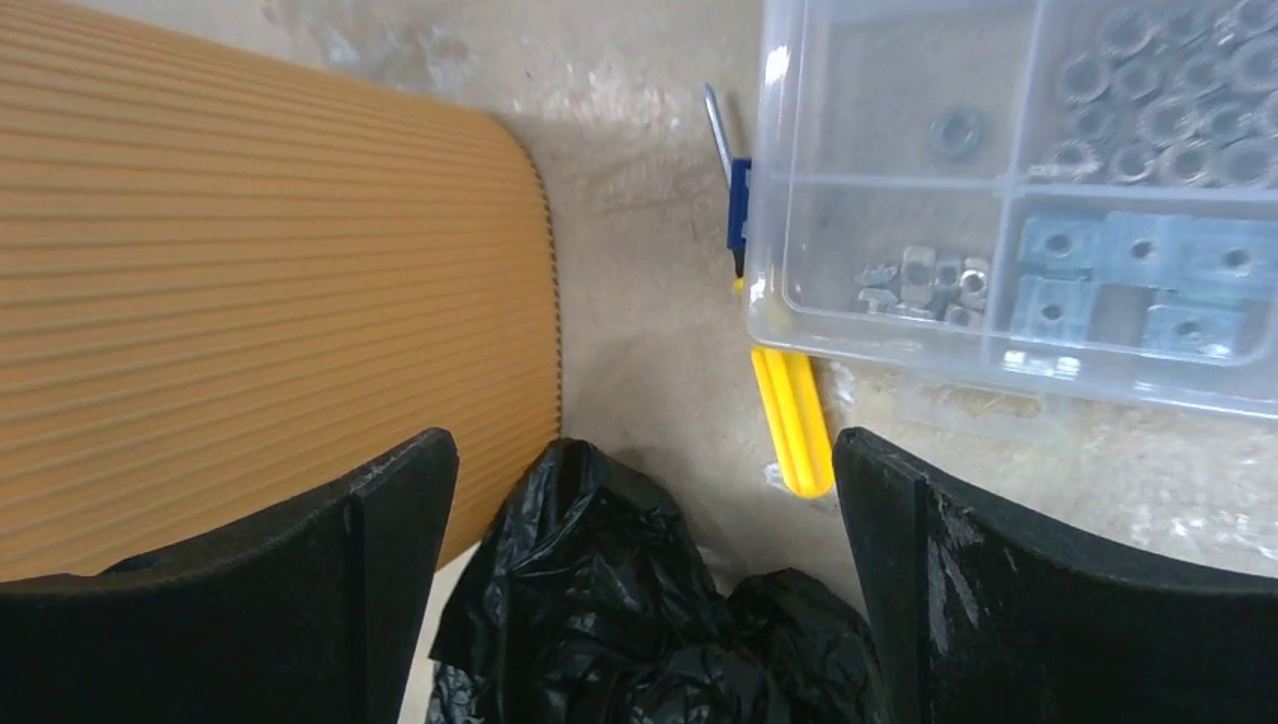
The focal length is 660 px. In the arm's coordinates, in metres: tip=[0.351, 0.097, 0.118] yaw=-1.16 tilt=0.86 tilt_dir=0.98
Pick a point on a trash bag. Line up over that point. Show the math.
Trash bag: pixel (593, 637)
Going straight down, the gripper lands at: (788, 417)
Error right in the picture ≈ -0.054 m
Error up in the picture ≈ -0.077 m
Picture right, in the arm's axes = (cos(yaw), sin(yaw)) = (cos(-1.16), sin(-1.16)) = (0.399, -0.917)
Picture up, in the arm's axes = (-sin(yaw), cos(yaw)) = (0.917, 0.399)
Move = error right × picture right + error up × picture up = -0.054 × (0.399, -0.917) + (-0.077) × (0.917, 0.399) = (-0.092, 0.019) m
New position = tip + move = (0.351, 0.097) + (-0.092, 0.019) = (0.259, 0.116) m
Length of the move = √((-0.092)² + 0.019²) = 0.094 m
Lined up before moving (within 0.02 m)? 0.094 ≥ 0.02, so no
